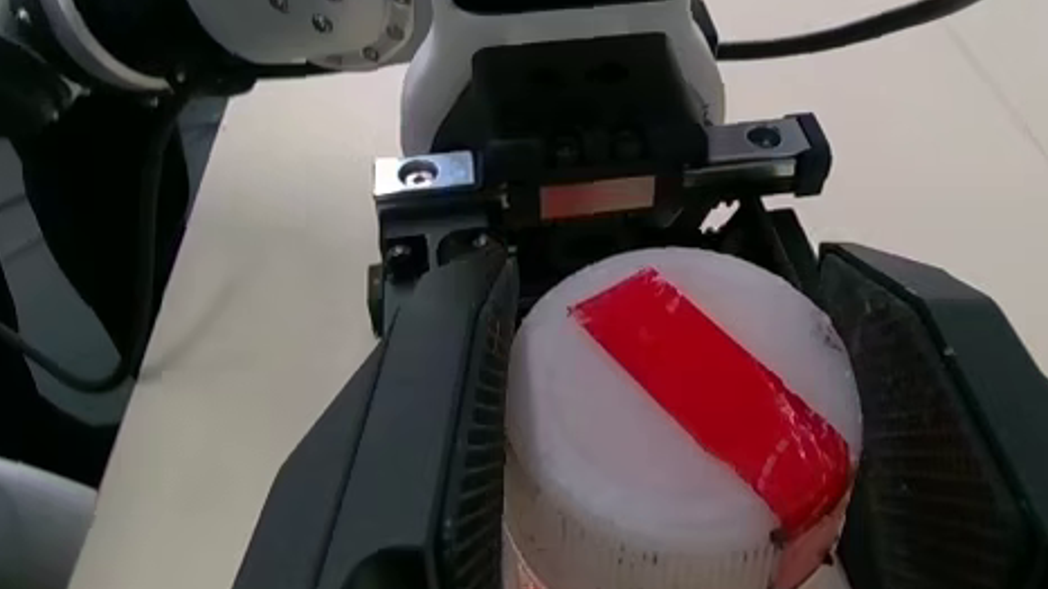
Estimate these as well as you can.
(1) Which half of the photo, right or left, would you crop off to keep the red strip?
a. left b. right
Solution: a
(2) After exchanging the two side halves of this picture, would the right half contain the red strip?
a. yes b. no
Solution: b
